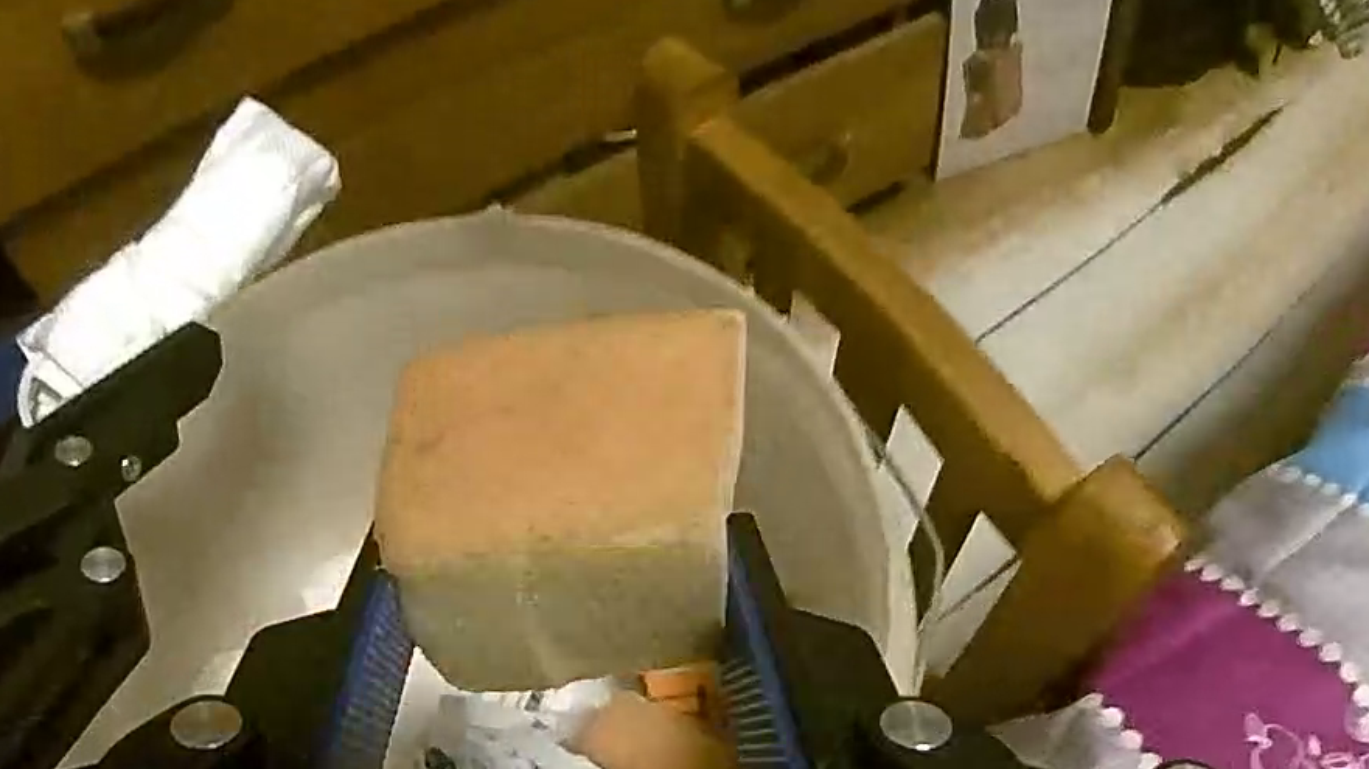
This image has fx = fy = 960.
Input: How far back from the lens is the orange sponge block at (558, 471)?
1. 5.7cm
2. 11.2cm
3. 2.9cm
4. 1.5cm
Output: 2. 11.2cm
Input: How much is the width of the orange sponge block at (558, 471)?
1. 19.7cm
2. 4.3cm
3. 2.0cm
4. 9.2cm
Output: 2. 4.3cm
